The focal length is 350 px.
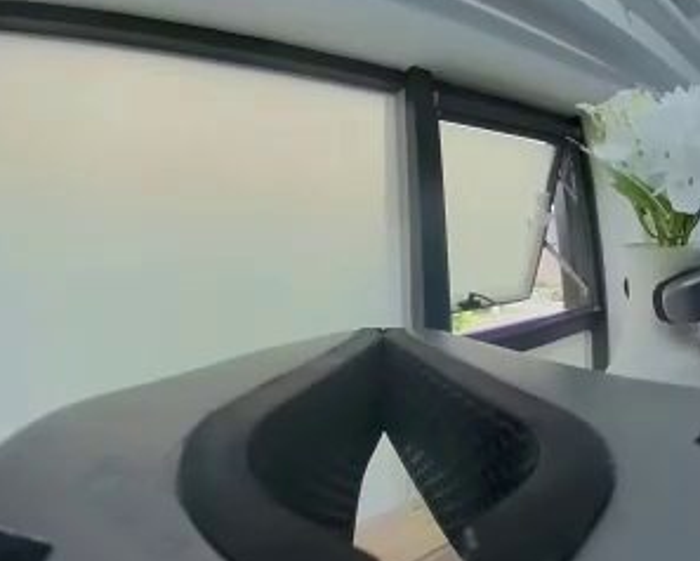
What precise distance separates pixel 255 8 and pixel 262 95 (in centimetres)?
24.6

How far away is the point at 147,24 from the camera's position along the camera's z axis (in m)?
0.682

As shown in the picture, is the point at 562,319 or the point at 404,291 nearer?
the point at 404,291

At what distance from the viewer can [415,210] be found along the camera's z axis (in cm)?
100.5

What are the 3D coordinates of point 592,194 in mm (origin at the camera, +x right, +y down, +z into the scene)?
(1070, -316, 1352)

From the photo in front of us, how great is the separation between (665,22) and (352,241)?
1.467 m

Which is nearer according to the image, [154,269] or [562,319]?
[154,269]

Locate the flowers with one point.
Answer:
(675,142)

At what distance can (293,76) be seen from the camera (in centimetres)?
90.1

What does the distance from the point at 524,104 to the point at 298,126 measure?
36.56 inches

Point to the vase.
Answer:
[644, 314]

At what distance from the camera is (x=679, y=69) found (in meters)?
1.131

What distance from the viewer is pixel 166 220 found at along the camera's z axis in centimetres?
80.8

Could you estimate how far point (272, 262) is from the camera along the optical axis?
91.8cm

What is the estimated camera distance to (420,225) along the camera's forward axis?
0.995 meters

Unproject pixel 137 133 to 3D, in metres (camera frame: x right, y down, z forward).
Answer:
(-0.532, -0.328, 0.759)

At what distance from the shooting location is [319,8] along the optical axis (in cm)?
67.1

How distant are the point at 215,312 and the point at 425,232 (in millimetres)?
592
